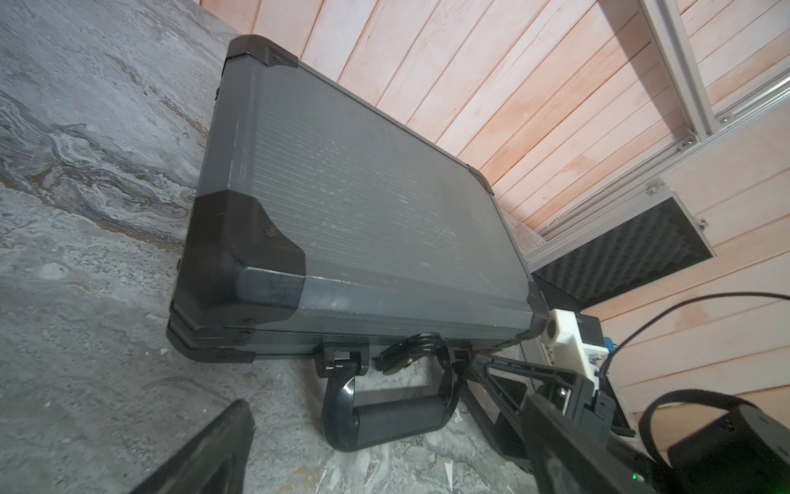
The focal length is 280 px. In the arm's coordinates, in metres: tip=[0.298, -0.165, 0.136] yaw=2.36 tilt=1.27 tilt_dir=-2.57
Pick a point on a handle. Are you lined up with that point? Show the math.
Handle: pixel (358, 427)
Going straight down, the gripper lands at: (271, 458)
Gap right in the image ≈ 0.045 m
Gap up in the image ≈ 0.016 m
Image right, in the arm's axes = (cos(yaw), sin(yaw)) = (cos(2.36), sin(2.36)) = (-0.710, 0.704)
Image up, in the arm's axes = (-sin(yaw), cos(yaw)) = (-0.704, -0.710)
Move = gap right · image right + gap up · image up = 0.045 · (-0.710, 0.704) + 0.016 · (-0.704, -0.710) = (-0.043, 0.020) m
Goal = tip + move = (0.298, -0.165) + (-0.043, 0.020) = (0.255, -0.145) m
Distance to move = √((-0.043)² + 0.020²) = 0.047 m
Lined up (within 0.02 m)? 0.047 ≥ 0.02, so no
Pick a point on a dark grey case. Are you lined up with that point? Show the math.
Dark grey case: pixel (349, 241)
Going straight down, the gripper lands at: (271, 458)
Gap right in the image ≈ -0.012 m (as if seen from straight overhead; perspective puts the point's pixel right of the landing spot)
Gap up in the image ≈ 0.086 m
Image right, in the arm's axes = (cos(yaw), sin(yaw)) = (cos(2.36), sin(2.36)) = (-0.710, 0.704)
Image up, in the arm's axes = (-sin(yaw), cos(yaw)) = (-0.704, -0.710)
Move = gap right · image right + gap up · image up = -0.012 · (-0.710, 0.704) + 0.086 · (-0.704, -0.710) = (-0.052, -0.070) m
Goal = tip + move = (0.298, -0.165) + (-0.052, -0.070) = (0.246, -0.235) m
Distance to move = √((-0.052)² + (-0.070)²) = 0.087 m
Lined up (within 0.02 m)? 0.087 ≥ 0.02, so no
